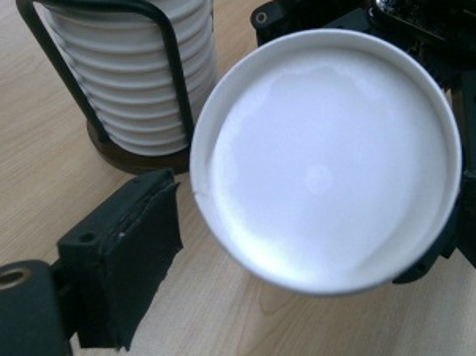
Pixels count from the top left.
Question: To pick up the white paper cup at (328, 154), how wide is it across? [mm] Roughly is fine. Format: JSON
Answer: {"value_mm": 68}

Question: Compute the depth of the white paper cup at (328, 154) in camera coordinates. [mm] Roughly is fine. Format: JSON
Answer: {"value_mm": 94}

